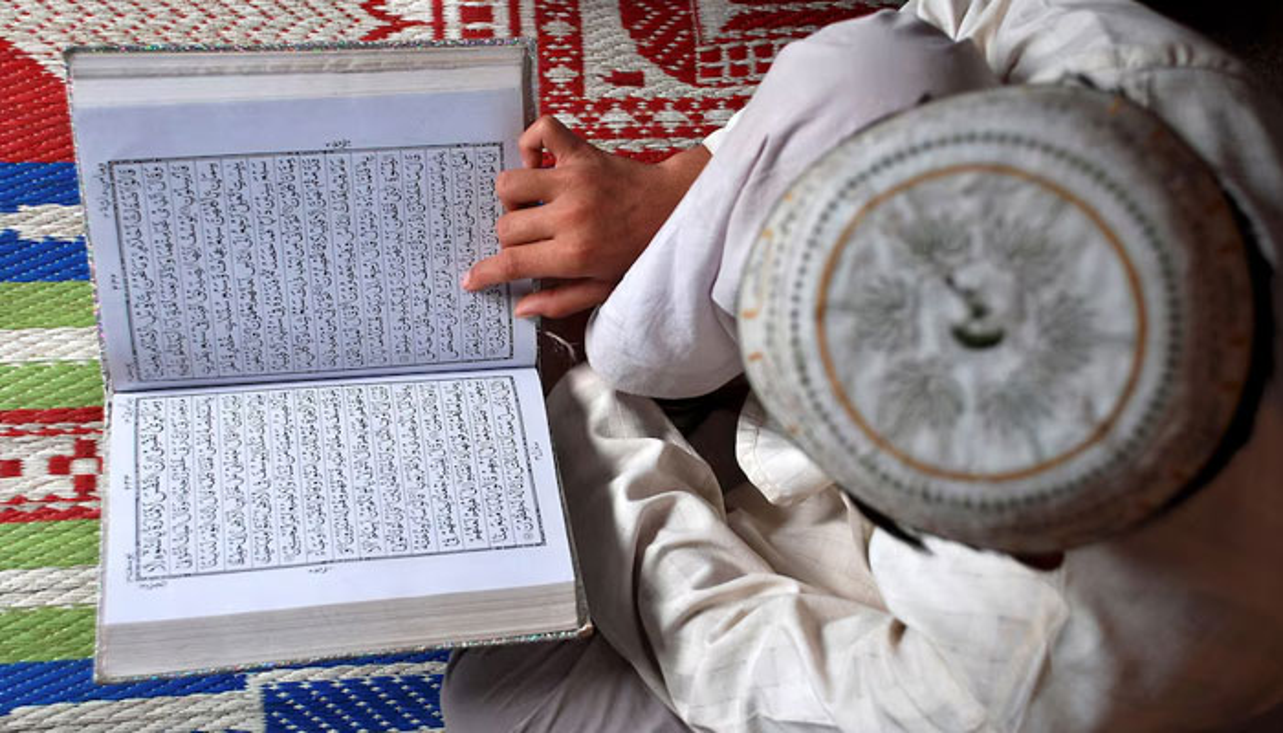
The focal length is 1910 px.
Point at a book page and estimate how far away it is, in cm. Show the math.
Pixel: (330, 493)
Edge pixels: (110, 512), (554, 475)
Size in pixels = √((554 - 110)² + (512 - 475)²) = 446 px
Actual size ≈ 24.3 cm
Distance from the camera = focal length × actual size / size in pixels = 1910 × 24.3 / 446 = 104.1 cm
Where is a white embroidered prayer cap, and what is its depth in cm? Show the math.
Pixel: (1005, 317)
Edge pixels: (737, 317), (1250, 314)
Size in pixels = √((1250 - 737)² + (317 - 314)²) = 513 px
Actual size ≈ 19.4 cm
Distance from the camera = focal length × actual size / size in pixels = 1910 × 19.4 / 513 = 72.2 cm
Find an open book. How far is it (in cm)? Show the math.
Pixel: (316, 356)
Edge pixels: (277, 54), (349, 653)
Size in pixels = √((349 - 277)² + (653 - 54)²) = 603 px
Actual size ≈ 33.4 cm
Distance from the camera = focal length × actual size / size in pixels = 1910 × 33.4 / 603 = 105.8 cm
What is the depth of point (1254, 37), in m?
1.397
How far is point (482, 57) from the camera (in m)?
1.046
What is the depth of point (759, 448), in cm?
105.8
